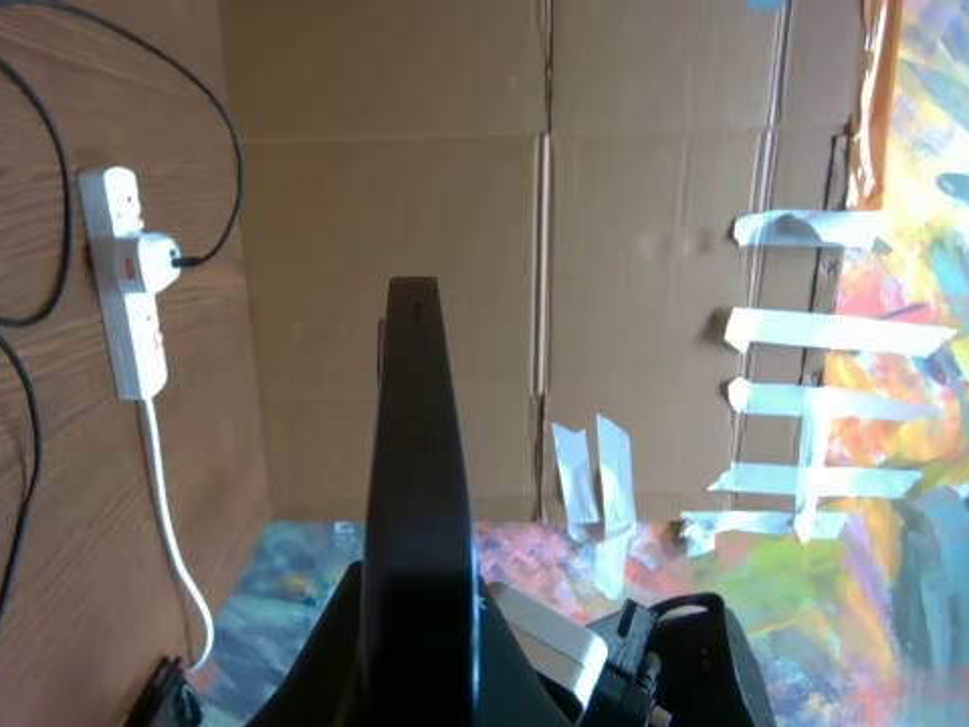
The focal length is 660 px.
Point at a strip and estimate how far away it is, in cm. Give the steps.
Pixel: (798, 330)
Edge pixels: (727, 329), (943, 343)
Size in the image = sqrt((943 - 727)^2 + (343 - 329)^2) = 216 px
True size ≈ 32.6 cm
Depth = focal length * true size / size in the image = 660 * 32.6 / 216 = 99.6 cm
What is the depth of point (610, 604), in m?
1.119
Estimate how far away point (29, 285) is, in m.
0.480
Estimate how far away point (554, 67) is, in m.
0.885
